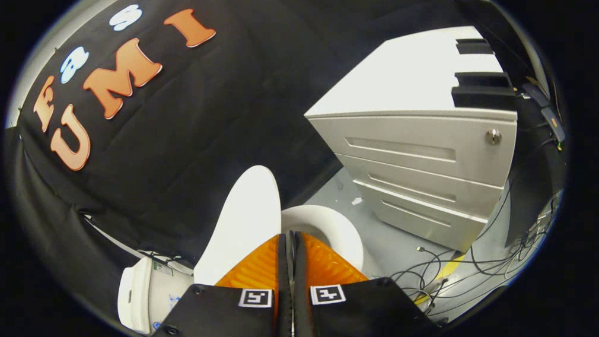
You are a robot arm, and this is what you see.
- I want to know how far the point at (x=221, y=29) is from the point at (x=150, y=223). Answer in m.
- 1.609 meters
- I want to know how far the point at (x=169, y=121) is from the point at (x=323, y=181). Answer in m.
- 1.288 meters
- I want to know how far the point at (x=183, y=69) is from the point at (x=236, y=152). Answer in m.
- 0.691 meters
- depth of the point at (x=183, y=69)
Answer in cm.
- 78.2 centimeters
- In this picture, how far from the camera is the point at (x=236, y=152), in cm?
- 118.2 centimeters
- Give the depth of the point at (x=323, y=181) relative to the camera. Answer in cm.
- 164.2 centimeters
